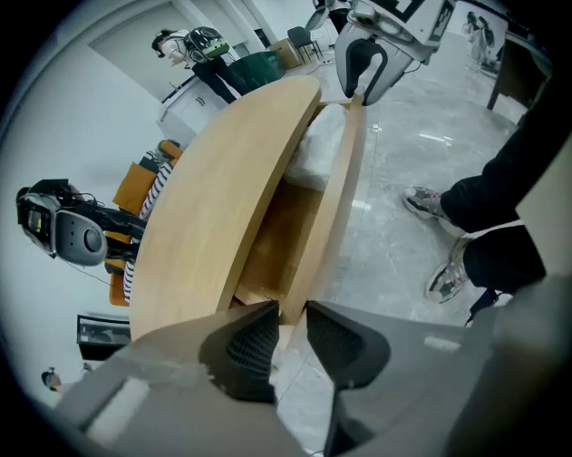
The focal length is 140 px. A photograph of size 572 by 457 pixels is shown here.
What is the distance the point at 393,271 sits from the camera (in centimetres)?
38.7

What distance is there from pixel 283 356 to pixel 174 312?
529 millimetres

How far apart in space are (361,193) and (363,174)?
0.345 feet

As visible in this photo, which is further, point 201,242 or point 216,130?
point 216,130

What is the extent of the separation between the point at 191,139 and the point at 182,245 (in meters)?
1.92

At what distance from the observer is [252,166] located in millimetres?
147

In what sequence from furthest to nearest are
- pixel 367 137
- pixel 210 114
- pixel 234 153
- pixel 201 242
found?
pixel 210 114, pixel 367 137, pixel 234 153, pixel 201 242

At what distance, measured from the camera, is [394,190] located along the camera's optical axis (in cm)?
46.9

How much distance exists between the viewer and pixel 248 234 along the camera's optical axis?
0.12m

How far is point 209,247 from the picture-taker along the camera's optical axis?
0.438 ft

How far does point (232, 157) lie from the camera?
0.589 feet

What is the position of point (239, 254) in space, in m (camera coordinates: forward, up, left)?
(0.116, -0.023, 0.041)

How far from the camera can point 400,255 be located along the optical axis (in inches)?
15.50

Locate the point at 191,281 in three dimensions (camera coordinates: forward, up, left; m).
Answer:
(0.132, -0.060, 0.107)

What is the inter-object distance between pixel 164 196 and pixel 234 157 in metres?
0.31

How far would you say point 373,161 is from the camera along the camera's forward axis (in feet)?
1.80

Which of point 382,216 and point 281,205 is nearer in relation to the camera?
point 281,205

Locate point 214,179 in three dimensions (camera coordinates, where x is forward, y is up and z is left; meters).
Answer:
(0.180, 0.070, 0.103)

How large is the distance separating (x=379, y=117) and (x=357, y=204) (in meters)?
0.66

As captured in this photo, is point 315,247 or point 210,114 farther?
point 210,114

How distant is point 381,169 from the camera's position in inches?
20.55

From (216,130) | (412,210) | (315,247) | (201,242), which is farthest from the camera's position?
(412,210)

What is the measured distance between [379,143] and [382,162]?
0.14 m
